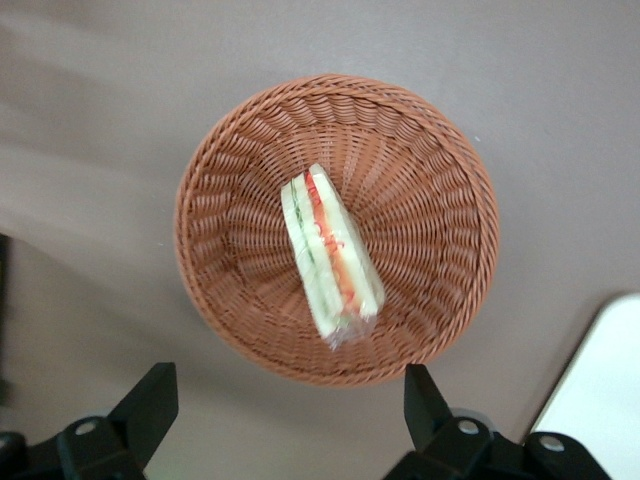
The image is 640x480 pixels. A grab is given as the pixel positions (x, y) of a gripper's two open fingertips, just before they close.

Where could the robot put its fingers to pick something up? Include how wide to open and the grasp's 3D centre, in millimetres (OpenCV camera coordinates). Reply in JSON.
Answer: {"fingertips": [[293, 287], [378, 260]], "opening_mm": 73, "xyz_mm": [10, 23, 311]}

